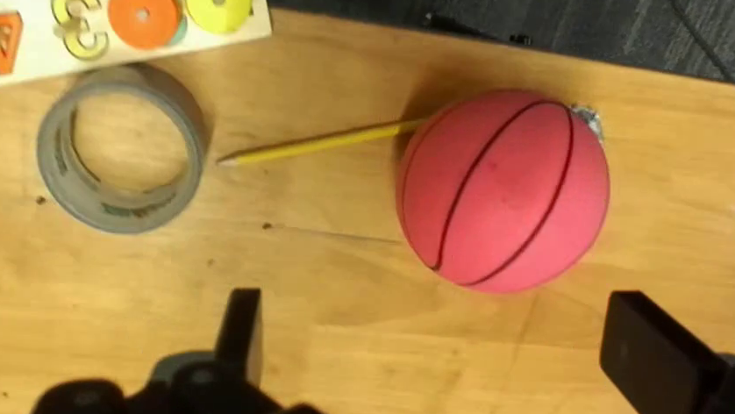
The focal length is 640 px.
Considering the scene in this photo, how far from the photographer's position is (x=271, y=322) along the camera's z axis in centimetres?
46.4

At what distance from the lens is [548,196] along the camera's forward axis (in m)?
0.327

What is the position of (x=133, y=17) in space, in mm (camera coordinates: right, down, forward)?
(-124, -100, 334)

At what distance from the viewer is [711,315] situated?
0.536 m

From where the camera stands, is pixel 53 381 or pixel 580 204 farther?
pixel 53 381

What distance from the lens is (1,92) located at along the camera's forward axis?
0.368m

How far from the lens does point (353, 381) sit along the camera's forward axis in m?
0.500

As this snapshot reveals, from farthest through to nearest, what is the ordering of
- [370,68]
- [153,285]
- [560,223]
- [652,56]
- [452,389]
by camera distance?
1. [652,56]
2. [452,389]
3. [153,285]
4. [370,68]
5. [560,223]

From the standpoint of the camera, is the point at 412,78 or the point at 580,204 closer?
the point at 580,204

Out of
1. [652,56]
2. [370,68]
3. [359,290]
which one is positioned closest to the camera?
[370,68]

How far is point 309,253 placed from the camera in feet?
1.465

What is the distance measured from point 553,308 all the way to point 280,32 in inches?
11.48

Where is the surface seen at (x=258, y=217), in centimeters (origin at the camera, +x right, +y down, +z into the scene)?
(-7.4, 0.7, 42.8)

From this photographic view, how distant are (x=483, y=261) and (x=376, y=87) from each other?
0.134 metres

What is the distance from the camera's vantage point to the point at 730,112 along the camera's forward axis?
46.2 centimetres

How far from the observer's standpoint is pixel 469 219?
1.094ft

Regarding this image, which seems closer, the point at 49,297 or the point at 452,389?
the point at 49,297

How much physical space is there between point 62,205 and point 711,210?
44.6cm

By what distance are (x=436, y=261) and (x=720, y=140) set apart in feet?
0.804

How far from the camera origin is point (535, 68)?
0.422 meters

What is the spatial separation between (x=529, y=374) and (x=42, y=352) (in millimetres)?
374

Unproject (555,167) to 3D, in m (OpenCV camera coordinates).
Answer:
(0.092, -0.020, 0.328)

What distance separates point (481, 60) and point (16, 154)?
0.968ft
